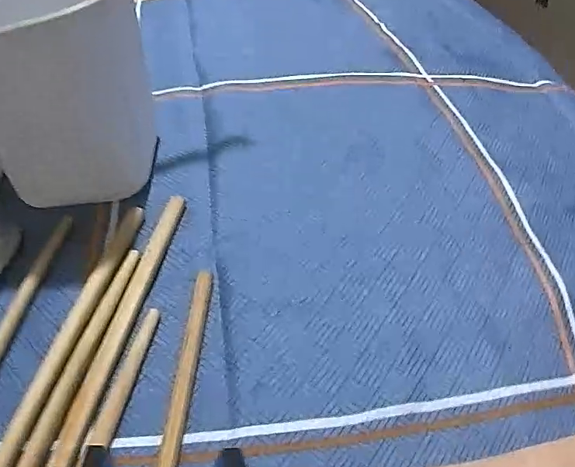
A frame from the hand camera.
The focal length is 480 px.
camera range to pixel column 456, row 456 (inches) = 5.2
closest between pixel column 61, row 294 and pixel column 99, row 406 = pixel column 99, row 406
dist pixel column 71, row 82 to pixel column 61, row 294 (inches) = 3.2
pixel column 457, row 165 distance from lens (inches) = 9.0
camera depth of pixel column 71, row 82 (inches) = 6.1
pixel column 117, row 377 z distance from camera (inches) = 5.7
